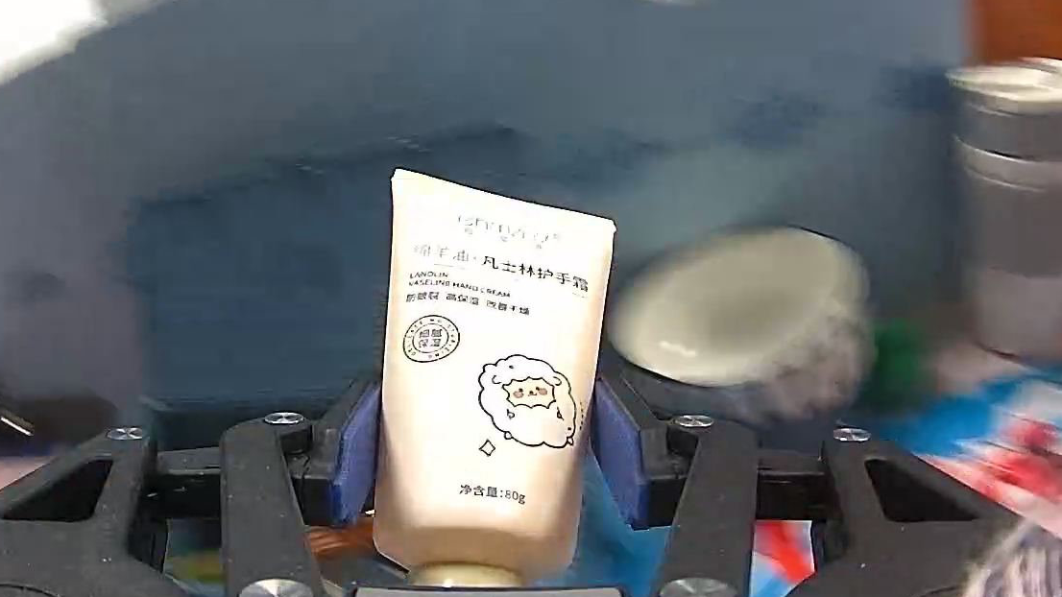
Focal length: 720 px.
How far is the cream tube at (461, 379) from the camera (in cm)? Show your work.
Actual size ≈ 3.3 cm
Endpoints: (383, 375), (592, 387)
Size in the image = √((592 - 383)² + (387 - 375)²) = 209 px
Depth = focal length × actual size / size in the image = 720 × 3.3 / 209 = 11.4 cm
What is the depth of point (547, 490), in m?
0.102
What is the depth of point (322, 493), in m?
0.087
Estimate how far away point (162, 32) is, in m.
0.325
